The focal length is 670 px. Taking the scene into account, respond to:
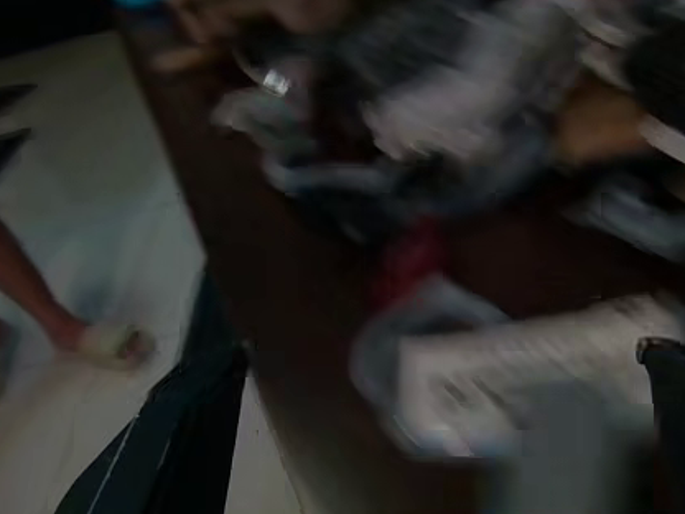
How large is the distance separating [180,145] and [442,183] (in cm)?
25.6

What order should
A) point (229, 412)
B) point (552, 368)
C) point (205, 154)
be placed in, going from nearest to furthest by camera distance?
1. point (229, 412)
2. point (552, 368)
3. point (205, 154)

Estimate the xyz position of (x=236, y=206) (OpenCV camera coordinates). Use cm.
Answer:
(-6.4, -3.1, 41.2)

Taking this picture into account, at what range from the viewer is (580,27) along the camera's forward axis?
337 millimetres

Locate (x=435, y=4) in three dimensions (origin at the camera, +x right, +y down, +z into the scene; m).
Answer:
(0.050, -0.136, 0.355)

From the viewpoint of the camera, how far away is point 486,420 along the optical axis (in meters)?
0.221

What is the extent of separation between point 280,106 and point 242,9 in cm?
6.5

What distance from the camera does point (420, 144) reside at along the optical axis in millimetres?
337

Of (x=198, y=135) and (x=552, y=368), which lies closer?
(x=552, y=368)

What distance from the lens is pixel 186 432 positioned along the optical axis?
0.274ft

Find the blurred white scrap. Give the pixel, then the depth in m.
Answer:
(522, 361), 0.236 m

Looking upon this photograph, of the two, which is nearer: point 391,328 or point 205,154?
point 391,328

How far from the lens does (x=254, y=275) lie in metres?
0.348

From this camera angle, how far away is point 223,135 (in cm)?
50.2

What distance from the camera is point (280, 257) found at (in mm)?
355

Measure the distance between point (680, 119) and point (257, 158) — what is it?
0.880 feet

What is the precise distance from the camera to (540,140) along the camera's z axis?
0.331 metres

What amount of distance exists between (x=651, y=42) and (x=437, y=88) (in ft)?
0.372
